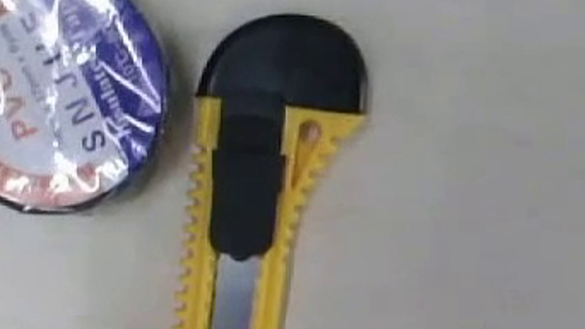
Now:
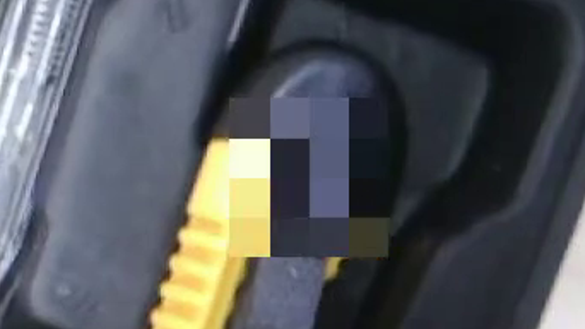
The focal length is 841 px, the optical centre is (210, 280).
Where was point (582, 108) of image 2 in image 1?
out of view
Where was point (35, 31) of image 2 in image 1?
out of view
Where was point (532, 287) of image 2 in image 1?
out of view
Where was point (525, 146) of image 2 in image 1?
out of view
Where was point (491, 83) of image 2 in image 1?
out of view
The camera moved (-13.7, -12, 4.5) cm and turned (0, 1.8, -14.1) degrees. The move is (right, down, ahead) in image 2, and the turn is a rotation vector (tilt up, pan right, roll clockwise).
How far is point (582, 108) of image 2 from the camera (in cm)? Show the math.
Match in image 1: out of view, so can't triangulate
Depth ≈ 11.7 cm
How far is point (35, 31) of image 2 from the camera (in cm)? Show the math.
Match in image 1: out of view, so can't triangulate
Depth ≈ 12.0 cm
